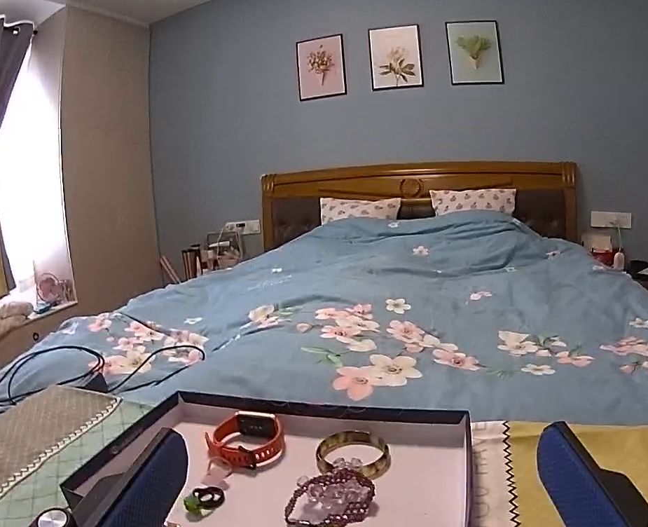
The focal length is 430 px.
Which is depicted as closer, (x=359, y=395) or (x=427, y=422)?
(x=427, y=422)

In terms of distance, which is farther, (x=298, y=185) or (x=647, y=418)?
(x=298, y=185)

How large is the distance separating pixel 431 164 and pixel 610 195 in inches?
40.42

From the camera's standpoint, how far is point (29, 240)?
226.2 cm

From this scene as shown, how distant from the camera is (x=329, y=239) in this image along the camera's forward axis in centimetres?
204.1

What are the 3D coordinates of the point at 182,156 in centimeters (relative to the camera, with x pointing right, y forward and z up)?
(-98.6, 283.1, 75.6)

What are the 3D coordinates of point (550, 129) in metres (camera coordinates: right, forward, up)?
(1.209, 2.036, 0.761)

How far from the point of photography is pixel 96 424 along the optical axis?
1.362ft

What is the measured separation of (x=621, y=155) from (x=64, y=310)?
128.97 inches

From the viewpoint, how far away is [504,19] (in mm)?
2004

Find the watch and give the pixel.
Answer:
(250, 436)

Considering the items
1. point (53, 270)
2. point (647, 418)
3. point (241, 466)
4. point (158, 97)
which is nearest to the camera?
point (241, 466)

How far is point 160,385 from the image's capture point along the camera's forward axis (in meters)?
0.66

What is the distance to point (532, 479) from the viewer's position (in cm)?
27.2

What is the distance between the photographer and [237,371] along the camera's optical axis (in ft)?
2.17

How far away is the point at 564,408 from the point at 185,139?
9.337 ft

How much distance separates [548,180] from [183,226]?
2.34 metres

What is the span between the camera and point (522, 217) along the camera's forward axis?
79.43 inches
